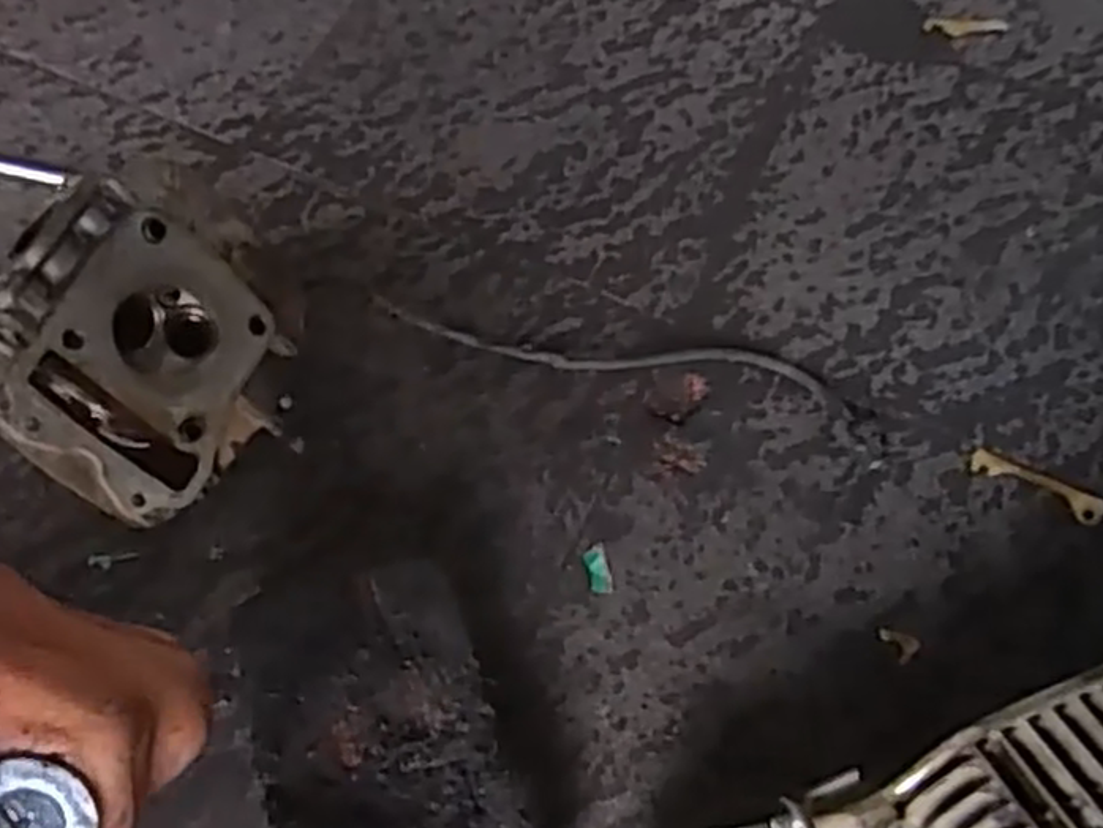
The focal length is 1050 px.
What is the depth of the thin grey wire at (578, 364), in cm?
59.6
